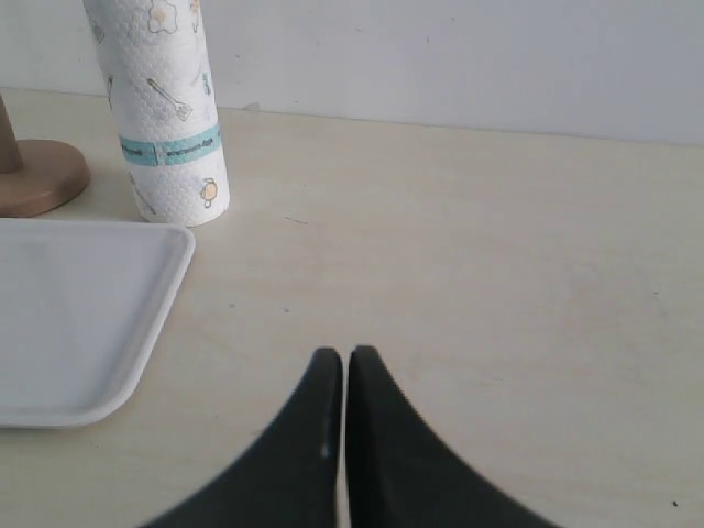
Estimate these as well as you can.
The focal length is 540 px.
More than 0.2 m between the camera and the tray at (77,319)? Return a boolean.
True

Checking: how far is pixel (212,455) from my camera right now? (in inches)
The depth is 11.5 in.

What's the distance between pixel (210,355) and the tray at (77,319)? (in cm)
Around 10.0 cm, point to point.

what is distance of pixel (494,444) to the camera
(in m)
It's 0.302 m away.

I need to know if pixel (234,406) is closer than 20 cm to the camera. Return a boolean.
False

